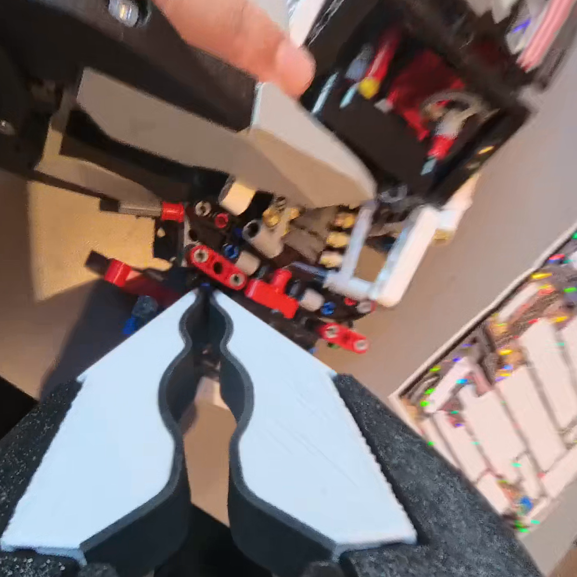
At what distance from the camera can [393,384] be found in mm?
253

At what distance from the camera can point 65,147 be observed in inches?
5.33

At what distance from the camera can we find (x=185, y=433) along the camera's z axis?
0.652 ft

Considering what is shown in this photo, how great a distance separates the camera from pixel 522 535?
0.316m

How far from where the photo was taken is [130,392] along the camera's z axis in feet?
0.279

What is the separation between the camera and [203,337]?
0.441ft

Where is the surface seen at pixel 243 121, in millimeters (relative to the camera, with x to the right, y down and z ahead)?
(-12, -40, 111)

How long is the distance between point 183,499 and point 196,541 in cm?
21.9

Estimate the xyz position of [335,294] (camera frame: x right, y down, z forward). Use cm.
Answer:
(1.7, 0.3, 18.0)

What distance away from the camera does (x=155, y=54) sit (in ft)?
0.293

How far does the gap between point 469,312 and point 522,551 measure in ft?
0.716

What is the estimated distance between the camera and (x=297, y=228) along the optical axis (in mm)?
167

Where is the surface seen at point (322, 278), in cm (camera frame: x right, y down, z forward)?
(1.1, -0.3, 17.2)

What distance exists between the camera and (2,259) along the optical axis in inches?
6.20

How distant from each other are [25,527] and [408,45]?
16.6 cm
